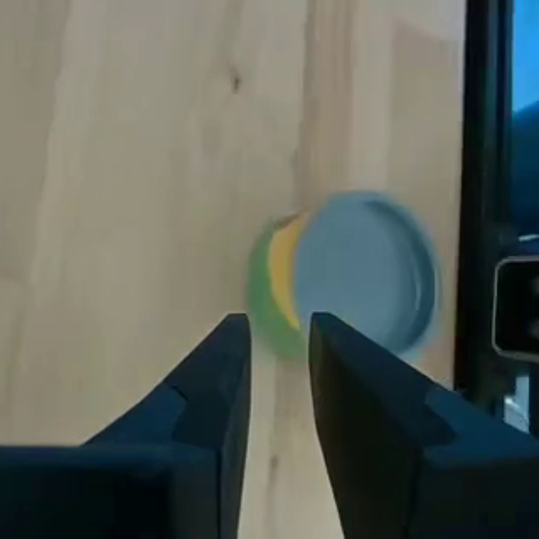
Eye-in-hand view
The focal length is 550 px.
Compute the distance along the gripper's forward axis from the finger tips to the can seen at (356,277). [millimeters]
79 mm more.
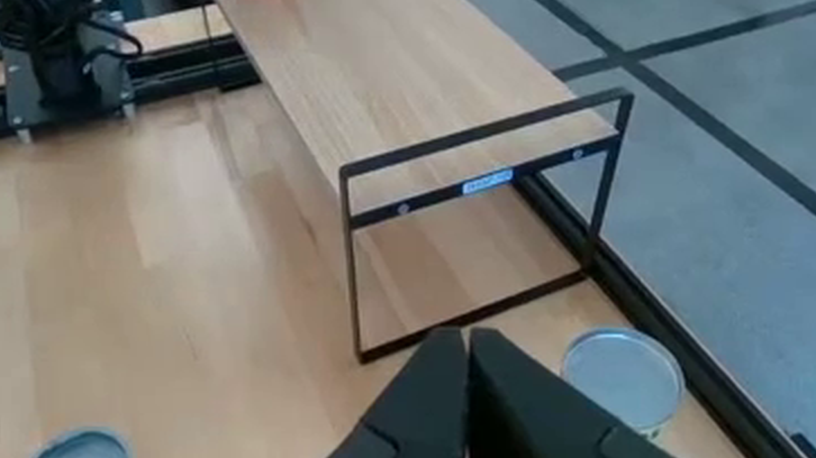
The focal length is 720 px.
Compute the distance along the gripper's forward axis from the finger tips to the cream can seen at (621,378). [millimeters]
263 mm more.
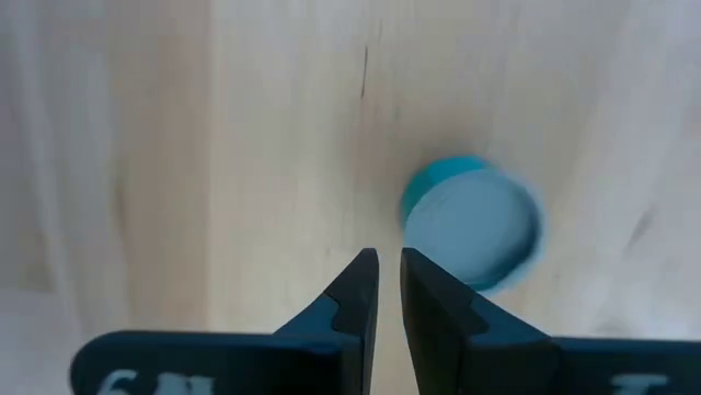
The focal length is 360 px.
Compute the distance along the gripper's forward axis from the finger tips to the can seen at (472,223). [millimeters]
62 mm more.
